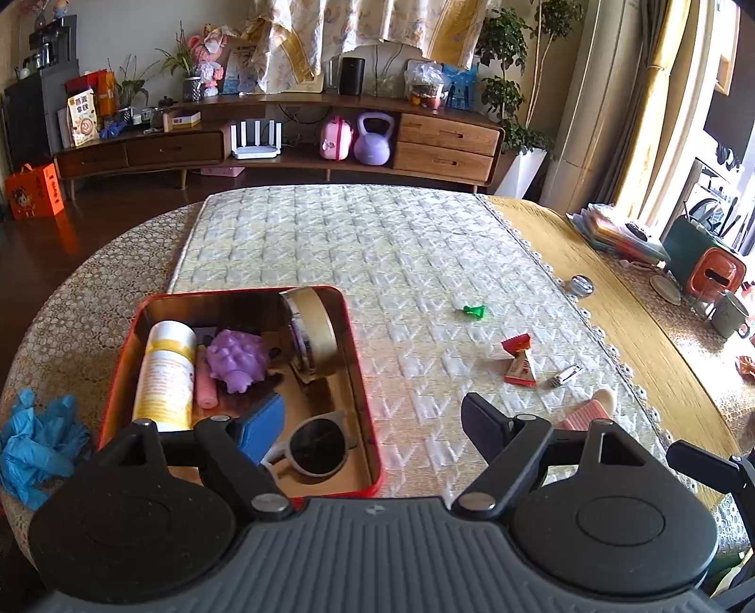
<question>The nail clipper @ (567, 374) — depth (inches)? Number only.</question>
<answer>13.1</answer>
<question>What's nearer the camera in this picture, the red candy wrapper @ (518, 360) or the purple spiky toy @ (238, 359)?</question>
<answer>purple spiky toy</answer>
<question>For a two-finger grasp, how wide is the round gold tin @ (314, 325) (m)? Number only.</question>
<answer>0.029</answer>
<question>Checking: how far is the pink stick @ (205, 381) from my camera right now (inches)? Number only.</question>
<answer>10.2</answer>
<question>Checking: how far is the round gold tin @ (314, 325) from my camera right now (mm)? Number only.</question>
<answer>245</answer>
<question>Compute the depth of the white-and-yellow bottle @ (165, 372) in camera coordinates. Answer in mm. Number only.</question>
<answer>227</answer>
